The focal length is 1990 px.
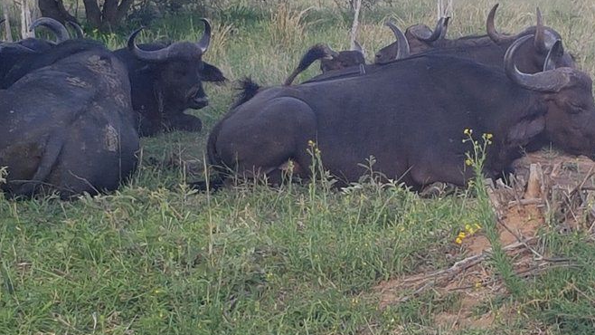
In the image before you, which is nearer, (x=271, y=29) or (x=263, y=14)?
(x=271, y=29)

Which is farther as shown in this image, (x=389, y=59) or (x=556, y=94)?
(x=389, y=59)

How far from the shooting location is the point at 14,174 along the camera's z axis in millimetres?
12346

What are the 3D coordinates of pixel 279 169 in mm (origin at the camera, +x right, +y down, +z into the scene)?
(-118, 15, 13377)

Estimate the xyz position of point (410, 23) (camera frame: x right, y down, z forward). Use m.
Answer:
(1.60, -2.03, 28.25)

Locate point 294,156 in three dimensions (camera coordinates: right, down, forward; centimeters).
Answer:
(-2, -8, 1340)

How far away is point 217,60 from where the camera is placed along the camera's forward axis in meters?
23.0

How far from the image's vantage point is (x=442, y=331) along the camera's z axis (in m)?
8.20

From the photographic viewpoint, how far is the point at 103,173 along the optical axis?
12.7 metres

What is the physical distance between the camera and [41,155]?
12.3 meters

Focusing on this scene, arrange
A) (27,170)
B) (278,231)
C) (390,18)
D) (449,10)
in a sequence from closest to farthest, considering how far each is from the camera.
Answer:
(278,231) → (27,170) → (449,10) → (390,18)

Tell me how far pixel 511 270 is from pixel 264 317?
3.55 feet

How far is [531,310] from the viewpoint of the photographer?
8.32 meters

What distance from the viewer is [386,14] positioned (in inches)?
1247

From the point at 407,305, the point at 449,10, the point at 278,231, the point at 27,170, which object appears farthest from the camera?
the point at 449,10

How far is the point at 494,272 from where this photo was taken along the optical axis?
897 centimetres

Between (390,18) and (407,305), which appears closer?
(407,305)

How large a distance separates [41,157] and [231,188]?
1.33 meters

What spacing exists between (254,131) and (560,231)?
4.41 meters

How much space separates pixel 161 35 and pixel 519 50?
12.6 meters

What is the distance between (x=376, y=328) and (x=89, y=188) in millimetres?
4463

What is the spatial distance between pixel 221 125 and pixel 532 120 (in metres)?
2.21

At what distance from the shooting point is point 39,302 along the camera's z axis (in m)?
8.92
